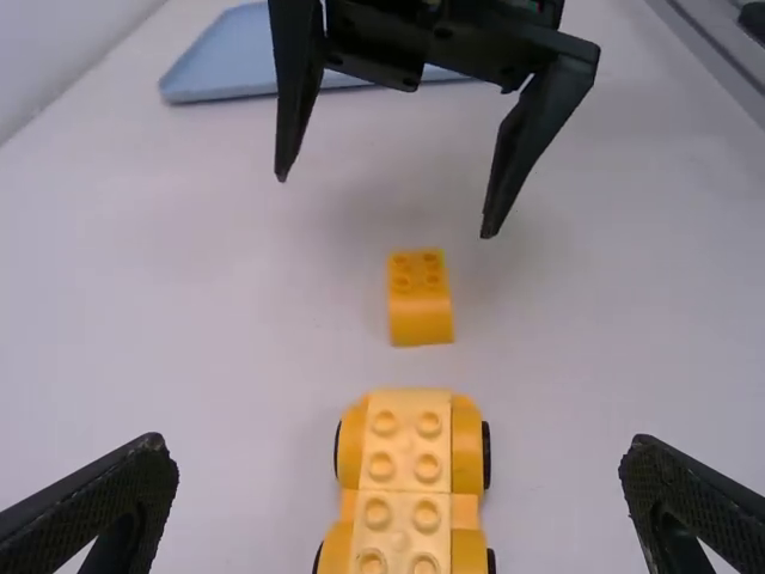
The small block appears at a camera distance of 23.5 cm.
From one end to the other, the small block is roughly 5.4 cm.
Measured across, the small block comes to 3.1 cm.
